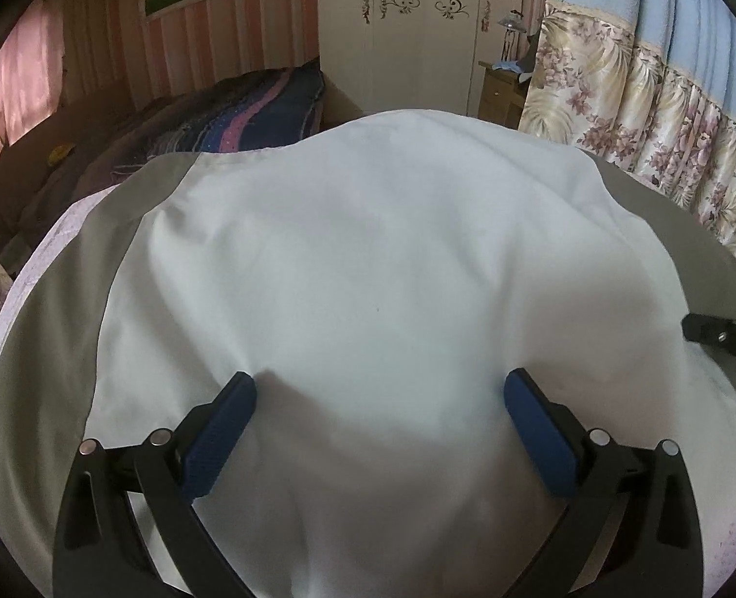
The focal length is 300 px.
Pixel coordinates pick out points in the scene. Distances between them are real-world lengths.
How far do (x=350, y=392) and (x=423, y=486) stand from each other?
43mm

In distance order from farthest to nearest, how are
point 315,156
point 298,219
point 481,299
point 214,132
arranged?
point 214,132, point 315,156, point 298,219, point 481,299

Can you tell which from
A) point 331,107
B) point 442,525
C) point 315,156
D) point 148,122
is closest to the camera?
point 442,525

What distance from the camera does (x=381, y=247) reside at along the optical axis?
0.14 m

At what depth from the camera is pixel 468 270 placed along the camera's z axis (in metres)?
0.13

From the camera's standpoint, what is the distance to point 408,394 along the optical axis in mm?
104

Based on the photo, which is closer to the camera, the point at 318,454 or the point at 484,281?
the point at 318,454

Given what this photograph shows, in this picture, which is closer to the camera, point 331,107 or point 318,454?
point 318,454

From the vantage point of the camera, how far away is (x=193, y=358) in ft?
0.35

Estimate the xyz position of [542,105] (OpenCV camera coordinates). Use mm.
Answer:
(262, -290, 325)

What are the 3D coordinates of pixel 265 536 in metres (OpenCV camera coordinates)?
(-0.035, 0.080, 0.073)

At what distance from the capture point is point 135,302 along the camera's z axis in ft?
0.38

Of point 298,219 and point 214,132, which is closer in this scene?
point 298,219

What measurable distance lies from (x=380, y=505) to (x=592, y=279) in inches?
5.57

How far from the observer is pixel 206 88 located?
71.66 inches

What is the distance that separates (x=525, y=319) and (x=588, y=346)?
1.36 inches

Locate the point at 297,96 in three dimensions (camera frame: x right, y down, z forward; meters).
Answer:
(-0.354, -0.992, 1.205)

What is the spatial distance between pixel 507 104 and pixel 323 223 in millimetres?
1685

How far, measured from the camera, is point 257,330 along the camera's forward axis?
116 millimetres

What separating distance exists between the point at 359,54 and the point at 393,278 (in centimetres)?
239.4

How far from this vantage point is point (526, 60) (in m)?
1.00

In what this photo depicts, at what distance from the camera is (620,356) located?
0.10 metres

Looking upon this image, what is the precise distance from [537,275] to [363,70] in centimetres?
240.3
